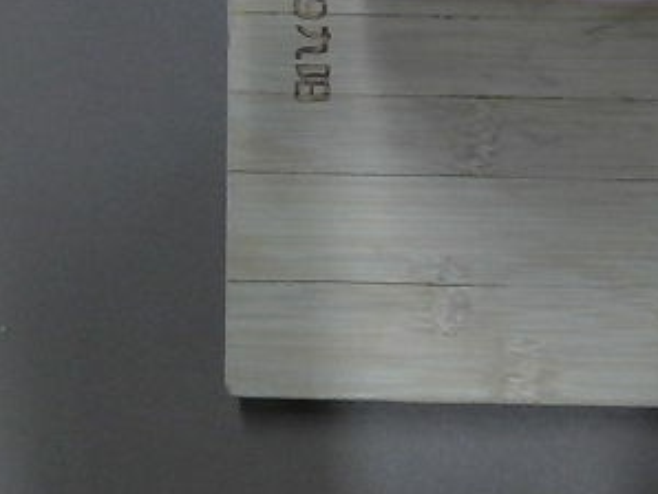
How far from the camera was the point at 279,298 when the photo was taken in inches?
11.67

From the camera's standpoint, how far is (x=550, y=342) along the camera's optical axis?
28.6 cm

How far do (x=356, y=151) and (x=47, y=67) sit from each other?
0.323 feet

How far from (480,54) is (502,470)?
4.87 inches

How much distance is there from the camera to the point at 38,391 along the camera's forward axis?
0.323 metres

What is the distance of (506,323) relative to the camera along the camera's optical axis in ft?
0.942

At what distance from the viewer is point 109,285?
1.042 feet

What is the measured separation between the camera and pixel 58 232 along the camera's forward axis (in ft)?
1.046

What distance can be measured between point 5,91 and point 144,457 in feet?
0.386

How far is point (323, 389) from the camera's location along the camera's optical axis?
0.297m

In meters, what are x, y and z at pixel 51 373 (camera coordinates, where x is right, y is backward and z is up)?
(-0.082, -0.322, -0.038)

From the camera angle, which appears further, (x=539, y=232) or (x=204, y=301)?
(x=204, y=301)

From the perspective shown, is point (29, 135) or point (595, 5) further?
point (29, 135)

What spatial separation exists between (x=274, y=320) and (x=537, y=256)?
0.253 ft

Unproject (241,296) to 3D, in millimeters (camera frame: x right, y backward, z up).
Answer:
(-24, -298, -14)

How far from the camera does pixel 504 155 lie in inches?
11.15

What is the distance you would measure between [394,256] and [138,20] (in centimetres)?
10.5

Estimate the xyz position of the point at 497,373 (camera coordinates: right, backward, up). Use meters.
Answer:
(0.048, -0.289, -0.036)

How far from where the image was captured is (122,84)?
0.313m

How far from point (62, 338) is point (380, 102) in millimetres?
120
